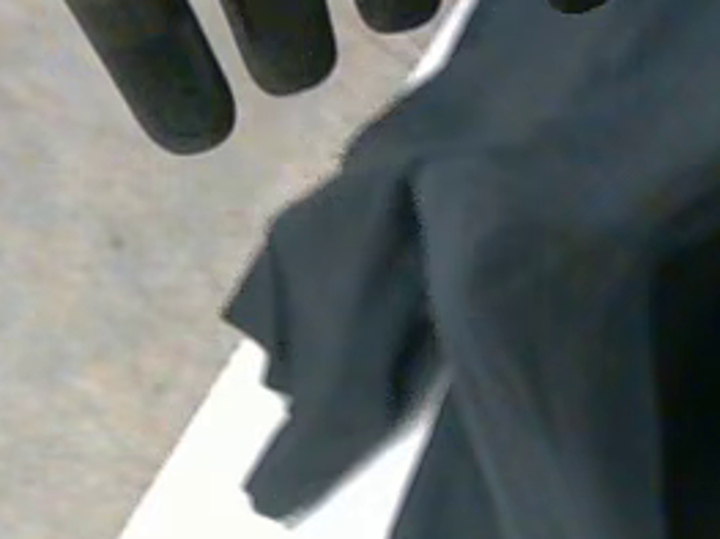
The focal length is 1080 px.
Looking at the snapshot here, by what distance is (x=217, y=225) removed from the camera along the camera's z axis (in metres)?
0.714

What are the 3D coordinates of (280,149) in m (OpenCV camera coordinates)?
(-0.048, -0.077, 0.718)

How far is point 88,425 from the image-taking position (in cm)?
71.1

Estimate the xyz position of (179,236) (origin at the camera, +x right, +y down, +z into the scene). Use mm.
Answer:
(-110, -20, 709)

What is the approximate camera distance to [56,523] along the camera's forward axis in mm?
714

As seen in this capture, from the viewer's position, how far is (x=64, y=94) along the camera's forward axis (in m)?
0.682

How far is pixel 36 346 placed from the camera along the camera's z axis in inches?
27.43

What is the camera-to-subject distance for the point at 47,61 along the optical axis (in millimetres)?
677

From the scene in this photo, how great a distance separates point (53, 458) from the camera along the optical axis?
70.8cm

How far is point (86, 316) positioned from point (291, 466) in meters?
0.243

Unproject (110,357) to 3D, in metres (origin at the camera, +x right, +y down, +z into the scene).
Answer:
(-0.152, 0.055, 0.708)

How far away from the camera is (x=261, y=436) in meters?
0.592

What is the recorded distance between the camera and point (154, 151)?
27.50 inches
